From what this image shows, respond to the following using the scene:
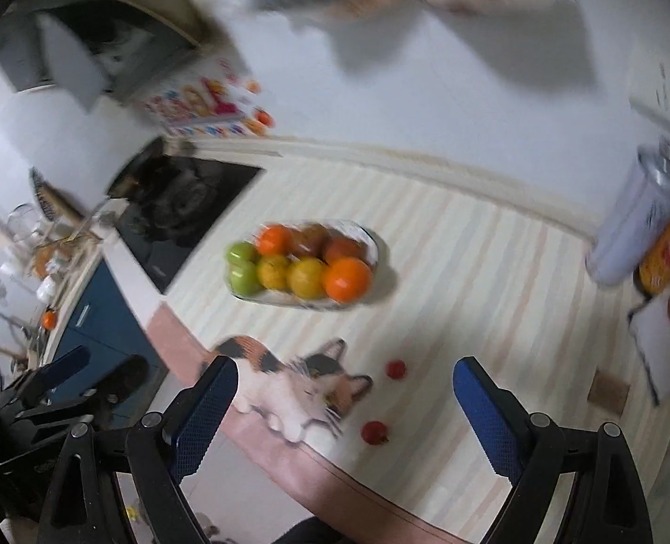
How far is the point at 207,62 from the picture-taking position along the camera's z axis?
51.5 cm

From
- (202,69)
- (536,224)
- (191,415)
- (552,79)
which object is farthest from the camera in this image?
(202,69)

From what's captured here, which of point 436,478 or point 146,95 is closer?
point 436,478

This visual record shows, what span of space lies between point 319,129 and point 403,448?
0.600 m

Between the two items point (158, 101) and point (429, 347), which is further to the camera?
point (158, 101)

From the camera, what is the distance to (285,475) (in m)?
0.326

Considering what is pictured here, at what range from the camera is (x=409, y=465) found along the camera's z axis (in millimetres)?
289

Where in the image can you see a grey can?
(632, 228)

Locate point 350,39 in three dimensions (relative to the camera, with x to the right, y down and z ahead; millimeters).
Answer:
(19, -348, 330)

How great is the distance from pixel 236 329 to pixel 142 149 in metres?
0.968

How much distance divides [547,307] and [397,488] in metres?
0.315

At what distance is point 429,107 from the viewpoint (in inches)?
14.68

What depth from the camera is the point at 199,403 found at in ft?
0.269

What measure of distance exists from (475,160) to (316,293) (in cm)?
33.1

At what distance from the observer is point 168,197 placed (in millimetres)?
739

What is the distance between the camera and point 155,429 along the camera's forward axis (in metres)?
0.066

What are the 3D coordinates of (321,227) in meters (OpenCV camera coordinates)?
(-0.021, -0.069, 0.447)

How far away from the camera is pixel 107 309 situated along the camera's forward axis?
103.7 centimetres
